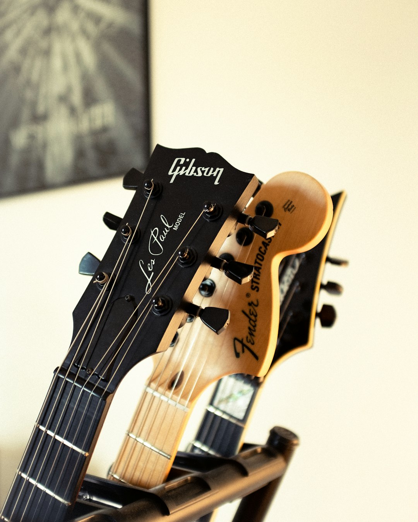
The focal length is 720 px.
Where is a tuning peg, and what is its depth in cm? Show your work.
Location: (210, 316)
Edges: (186, 307), (228, 323)
Apparent size = sqrt((228 - 186)**2 + (323 - 307)**2) = 45 px
Real size ~ 3.0 cm
Distance from the camera = focal length * real size / apparent size = 720 * 3.0 / 45 = 48.0 cm
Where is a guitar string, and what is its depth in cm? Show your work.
Location: (133, 326)
Edges: (60, 475), (202, 210)
Apparent size = sqrt((202 - 60)**2 + (475 - 210)**2) = 301 px
Real size ~ 21.1 cm
Distance from the camera = focal length * real size / apparent size = 720 * 21.1 / 301 = 50.5 cm
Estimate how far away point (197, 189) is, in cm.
53.6
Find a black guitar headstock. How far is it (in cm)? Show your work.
Location: (155, 260)
Edges: (82, 381), (214, 153)
Apparent size = sqrt((214 - 82)**2 + (381 - 153)**2) = 263 px
Real size ~ 19.1 cm
Distance from the camera = focal length * real size / apparent size = 720 * 19.1 / 263 = 52.3 cm
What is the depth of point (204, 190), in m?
0.531
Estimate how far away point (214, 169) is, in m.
0.534
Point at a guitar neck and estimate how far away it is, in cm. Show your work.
Location: (151, 439)
Edges: (131, 484), (171, 391)
Apparent size = sqrt((171 - 131)**2 + (484 - 391)**2) = 101 px
Real size ~ 7.8 cm
Distance from the camera = focal length * real size / apparent size = 720 * 7.8 / 101 = 55.6 cm
